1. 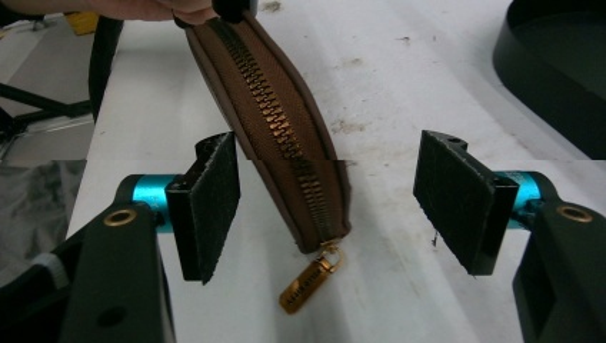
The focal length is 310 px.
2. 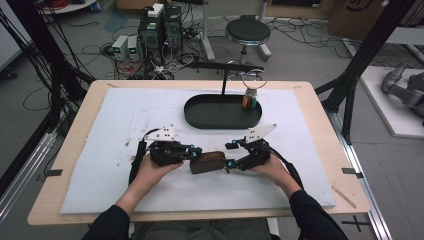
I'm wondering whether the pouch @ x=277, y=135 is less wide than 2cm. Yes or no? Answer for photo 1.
no

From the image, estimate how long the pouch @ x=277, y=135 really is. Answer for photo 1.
11.2cm

